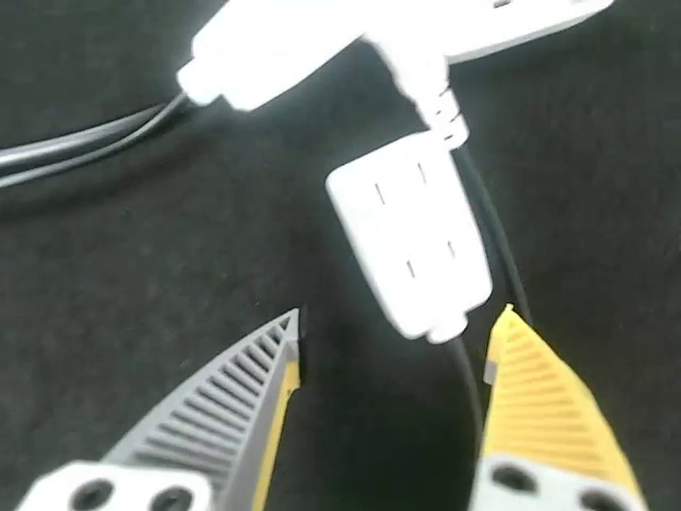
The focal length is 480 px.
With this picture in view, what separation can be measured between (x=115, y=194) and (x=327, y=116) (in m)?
0.062

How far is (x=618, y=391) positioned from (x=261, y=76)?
0.150m

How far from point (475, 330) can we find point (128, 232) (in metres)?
0.107

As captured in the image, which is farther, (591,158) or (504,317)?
(591,158)

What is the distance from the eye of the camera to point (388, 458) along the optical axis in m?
0.154

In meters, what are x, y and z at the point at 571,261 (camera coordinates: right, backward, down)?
(0.076, -0.153, 0.003)

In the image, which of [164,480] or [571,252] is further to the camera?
[571,252]

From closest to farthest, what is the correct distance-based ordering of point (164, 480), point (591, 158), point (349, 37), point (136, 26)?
point (164, 480) < point (349, 37) < point (136, 26) < point (591, 158)

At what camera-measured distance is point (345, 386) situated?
149 mm

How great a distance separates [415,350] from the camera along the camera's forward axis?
0.493 ft

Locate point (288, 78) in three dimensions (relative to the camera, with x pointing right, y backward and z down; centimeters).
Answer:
(-0.9, -10.9, -3.9)

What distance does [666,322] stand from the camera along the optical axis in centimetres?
16.0

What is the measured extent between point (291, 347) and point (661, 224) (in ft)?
0.414

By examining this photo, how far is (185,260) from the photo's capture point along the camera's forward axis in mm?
138

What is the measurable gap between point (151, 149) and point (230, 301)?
48 millimetres

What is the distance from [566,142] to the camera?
147 millimetres

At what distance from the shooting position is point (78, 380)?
0.138m

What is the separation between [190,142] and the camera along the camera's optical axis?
0.134 m

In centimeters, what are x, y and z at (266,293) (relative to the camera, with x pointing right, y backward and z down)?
(-1.8, -14.2, 1.3)

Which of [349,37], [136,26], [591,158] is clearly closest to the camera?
[349,37]

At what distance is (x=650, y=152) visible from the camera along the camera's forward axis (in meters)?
0.151

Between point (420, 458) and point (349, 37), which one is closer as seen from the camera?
point (349, 37)

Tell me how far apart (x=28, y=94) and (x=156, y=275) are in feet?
0.188
